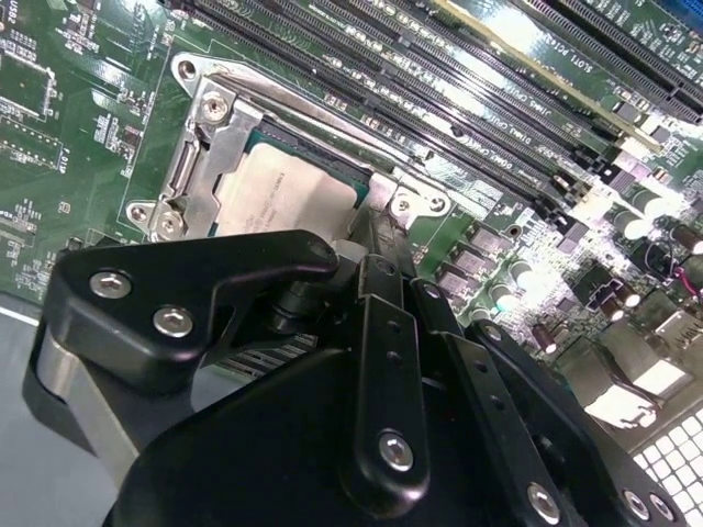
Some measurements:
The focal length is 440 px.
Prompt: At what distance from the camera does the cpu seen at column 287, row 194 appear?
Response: Somewhere near 5.8 in.

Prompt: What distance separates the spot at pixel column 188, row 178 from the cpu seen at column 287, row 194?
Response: 1.4 in or so.

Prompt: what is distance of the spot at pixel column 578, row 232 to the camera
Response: 5.7 in.

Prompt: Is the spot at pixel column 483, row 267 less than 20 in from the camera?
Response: Yep

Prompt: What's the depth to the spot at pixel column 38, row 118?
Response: About 5.7 in from the camera.

